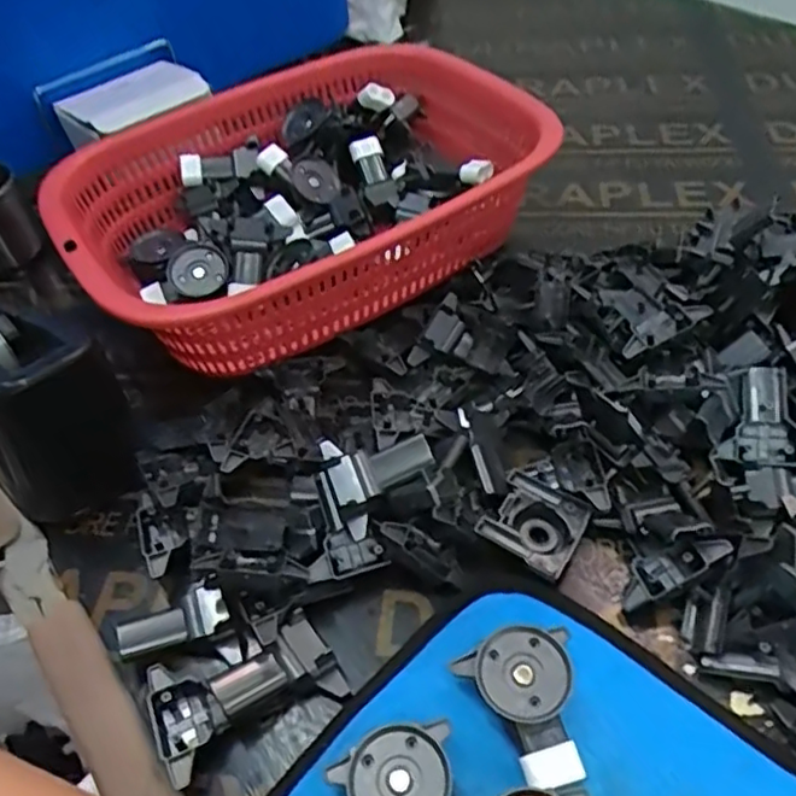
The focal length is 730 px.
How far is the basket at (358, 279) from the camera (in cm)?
55.3
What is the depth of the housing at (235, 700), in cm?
34.8
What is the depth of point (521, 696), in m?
0.32
